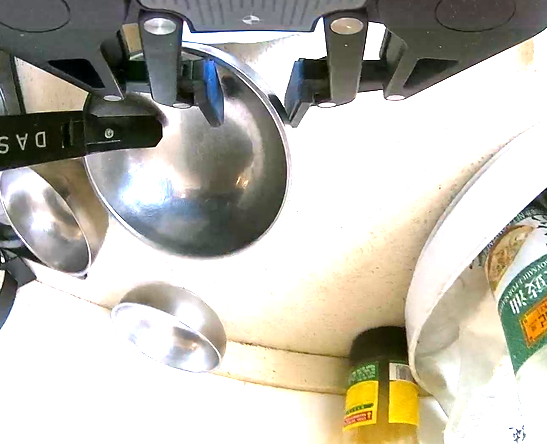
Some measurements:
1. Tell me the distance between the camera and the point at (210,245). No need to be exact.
17 cm
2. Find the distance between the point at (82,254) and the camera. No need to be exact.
24 cm
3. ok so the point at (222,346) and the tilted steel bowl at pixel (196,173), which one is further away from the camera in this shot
the point at (222,346)
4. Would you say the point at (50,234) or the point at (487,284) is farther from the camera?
the point at (50,234)
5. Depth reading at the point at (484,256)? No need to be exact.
17 cm
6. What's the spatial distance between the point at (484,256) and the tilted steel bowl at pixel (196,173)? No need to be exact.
19 cm
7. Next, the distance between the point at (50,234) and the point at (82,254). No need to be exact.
4 cm
